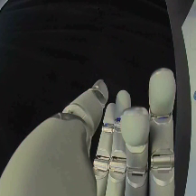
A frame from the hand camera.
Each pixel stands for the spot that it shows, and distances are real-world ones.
Straight-line distance, the spot at (133, 22) to the spot at (74, 54): 18 in.
Looking through the camera, the spot at (74, 54) is about 30 in away.
Between the spot at (25, 32) and the spot at (20, 70), the greater distance from the camera belongs to the spot at (25, 32).
The depth of the spot at (133, 22) is 33 in.
Comparing the spot at (185, 154) with the spot at (180, 76), the nearer to the camera is the spot at (185, 154).
